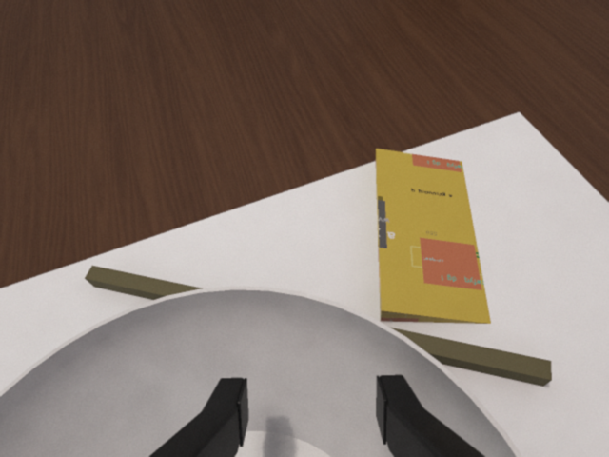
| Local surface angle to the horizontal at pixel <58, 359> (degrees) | 85 |
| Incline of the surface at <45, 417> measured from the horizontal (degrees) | 66 |
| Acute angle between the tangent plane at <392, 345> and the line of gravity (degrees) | 8 |
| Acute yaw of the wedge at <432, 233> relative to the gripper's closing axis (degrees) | 85 |
